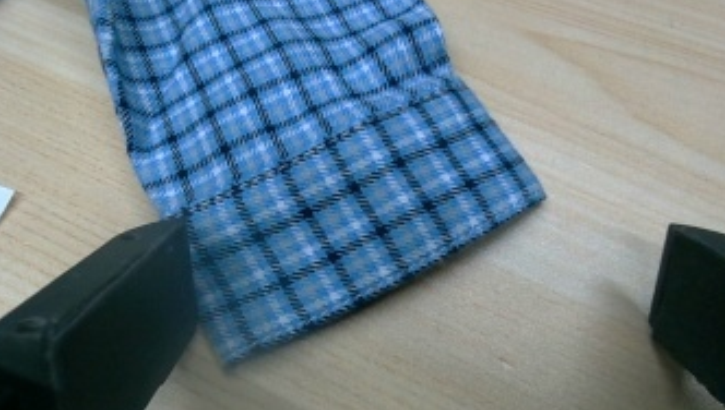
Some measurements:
Please identify which of the point at (481, 288) and the point at (158, 299) is nearest the camera. The point at (158, 299)
Compare the point at (595, 408) with the point at (112, 147): which one is closer to the camera? The point at (595, 408)
how far is it the point at (324, 38) to the point at (481, 288) 7.4 centimeters
How far is the point at (621, 101) from me, looking through this camera? 12.3 centimeters
distance camera the point at (324, 38) 12.3 centimeters
Is the point at (453, 114) more distant from the camera than 9 centimeters? Yes
Using depth, how far is the point at (595, 408) from the point at (621, 101)? 7.9 centimeters
Distance from the point at (158, 299) to the point at (453, 114)? 7.4 centimeters
